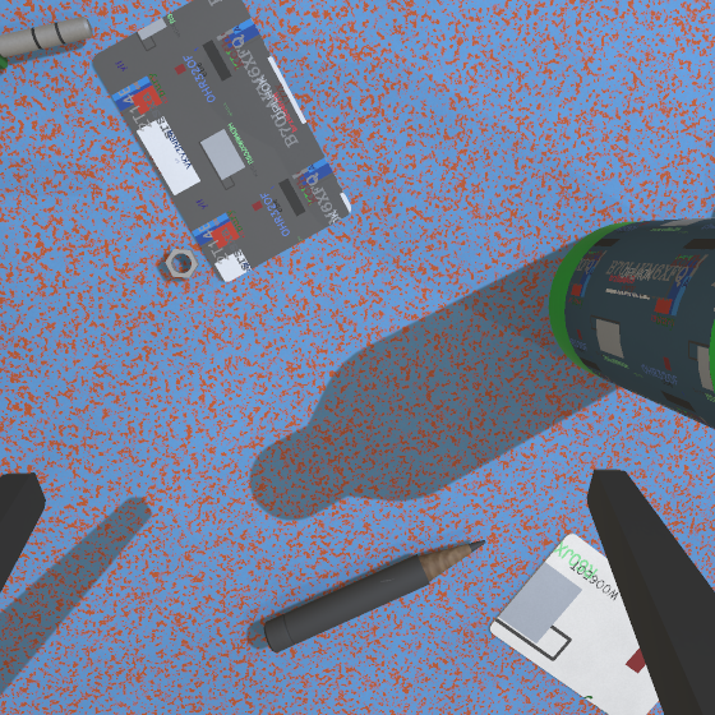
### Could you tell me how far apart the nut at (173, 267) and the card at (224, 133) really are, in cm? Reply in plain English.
The segment joining the nut at (173, 267) and the card at (224, 133) has a length of 5.0 centimetres.

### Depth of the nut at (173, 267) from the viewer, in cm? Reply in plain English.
The nut at (173, 267) appears at a camera distance of 23.0 centimetres.

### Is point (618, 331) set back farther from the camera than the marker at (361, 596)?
No

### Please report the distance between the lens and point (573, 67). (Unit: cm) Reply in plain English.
The depth of point (573, 67) is 23.5 centimetres.

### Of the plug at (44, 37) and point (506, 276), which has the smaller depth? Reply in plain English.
Between the plug at (44, 37) and point (506, 276), the one that comes first in depth is the plug at (44, 37).

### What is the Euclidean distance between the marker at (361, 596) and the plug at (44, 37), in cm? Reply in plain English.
Measured point to point, the marker at (361, 596) and the plug at (44, 37) are 22.3 centimetres apart.

